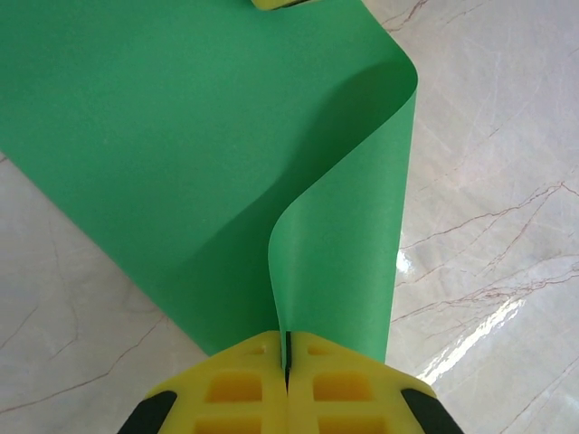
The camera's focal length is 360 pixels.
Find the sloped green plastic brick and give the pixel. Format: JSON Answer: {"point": null}
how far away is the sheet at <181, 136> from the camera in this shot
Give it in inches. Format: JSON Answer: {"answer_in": 3.5}
